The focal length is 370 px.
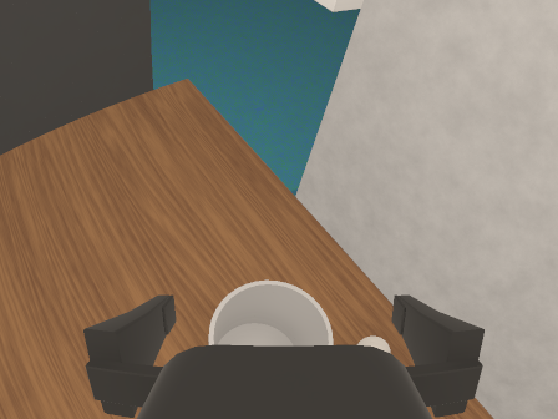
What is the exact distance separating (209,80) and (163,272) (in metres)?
1.378

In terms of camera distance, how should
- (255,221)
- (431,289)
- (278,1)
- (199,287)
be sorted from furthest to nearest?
1. (278,1)
2. (431,289)
3. (255,221)
4. (199,287)

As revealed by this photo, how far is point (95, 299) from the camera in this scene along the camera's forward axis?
29.3 centimetres

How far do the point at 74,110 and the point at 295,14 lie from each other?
6.120 feet

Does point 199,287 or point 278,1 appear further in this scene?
point 278,1

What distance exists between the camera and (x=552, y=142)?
0.439 meters

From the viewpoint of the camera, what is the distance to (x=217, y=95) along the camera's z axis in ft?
4.881

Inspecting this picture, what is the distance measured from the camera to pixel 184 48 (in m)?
1.658

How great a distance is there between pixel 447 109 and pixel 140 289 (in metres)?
0.538

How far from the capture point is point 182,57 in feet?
5.272

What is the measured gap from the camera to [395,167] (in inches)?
28.62

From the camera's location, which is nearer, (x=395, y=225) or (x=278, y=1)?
(x=395, y=225)

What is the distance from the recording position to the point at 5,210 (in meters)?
0.320

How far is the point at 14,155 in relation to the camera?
1.180ft

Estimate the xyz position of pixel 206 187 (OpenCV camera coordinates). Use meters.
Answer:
(-0.076, -0.022, 0.382)

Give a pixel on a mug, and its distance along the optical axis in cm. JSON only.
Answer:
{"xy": [269, 317], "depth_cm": 29.0}

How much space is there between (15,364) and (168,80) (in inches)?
57.15

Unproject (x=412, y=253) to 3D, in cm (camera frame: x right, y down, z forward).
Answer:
(29.9, 10.0, 79.4)
